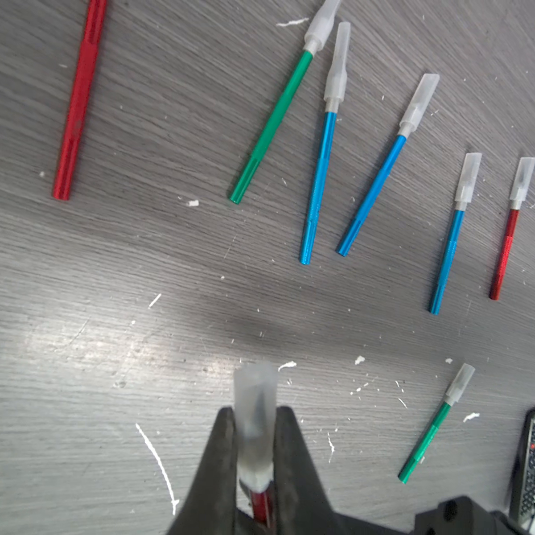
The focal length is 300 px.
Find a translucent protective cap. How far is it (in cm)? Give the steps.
Pixel: (409, 123)
Edges: (403, 135), (433, 74)
Apparent size = sqrt((433 - 403)^2 + (135 - 74)^2) = 68 px
Actual size ≈ 4.9 cm
Distance from the camera = focal length * actual size / apparent size = 300 * 4.9 / 68 = 21.6 cm
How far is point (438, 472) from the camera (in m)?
0.36
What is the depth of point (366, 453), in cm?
29.1
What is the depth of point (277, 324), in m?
0.21
